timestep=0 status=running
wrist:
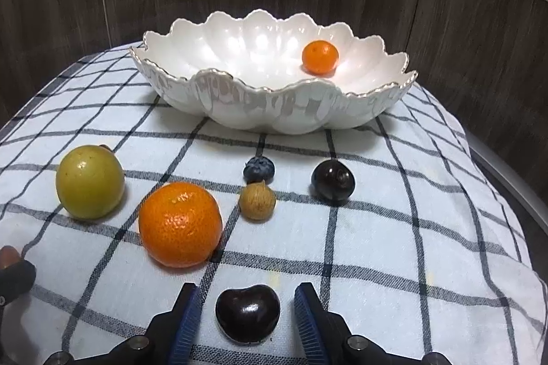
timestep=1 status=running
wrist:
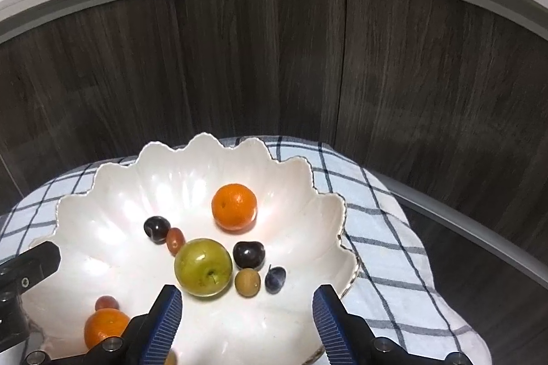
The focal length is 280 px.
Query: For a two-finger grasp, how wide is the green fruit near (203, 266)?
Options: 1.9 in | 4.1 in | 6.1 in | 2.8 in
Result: 1.9 in
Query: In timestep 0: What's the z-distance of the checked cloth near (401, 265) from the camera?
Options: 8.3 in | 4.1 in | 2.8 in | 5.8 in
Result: 5.8 in
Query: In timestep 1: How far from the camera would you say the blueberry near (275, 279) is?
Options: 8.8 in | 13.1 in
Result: 8.8 in
